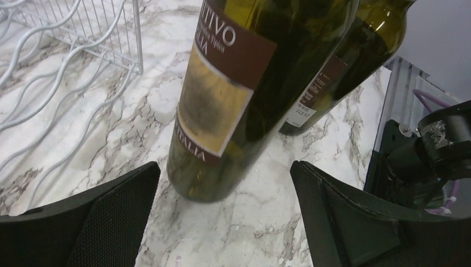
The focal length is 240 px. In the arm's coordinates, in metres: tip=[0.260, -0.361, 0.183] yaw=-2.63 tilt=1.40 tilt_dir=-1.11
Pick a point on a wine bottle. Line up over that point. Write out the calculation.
Wine bottle: pixel (267, 41)
Going straight down, the gripper lands at: (210, 191)
Offset right in the image ≈ 0.000 m
Offset up in the image ≈ 0.027 m
Image right, in the arm's axes = (cos(yaw), sin(yaw)) = (cos(-2.63), sin(-2.63)) = (-0.872, -0.490)
Image up, in the arm's axes = (-sin(yaw), cos(yaw)) = (0.490, -0.872)
Move = offset right * image right + offset up * image up = 0.000 * (-0.872, -0.490) + 0.027 * (0.490, -0.872) = (0.013, -0.024) m
New position = tip + move = (0.260, -0.361) + (0.013, -0.024) = (0.273, -0.385) m
Distance to move = sqrt(0.013^2 + (-0.024)^2) = 0.027 m
Already lined up (within 0.02 m)? 0.027 >= 0.02, so no
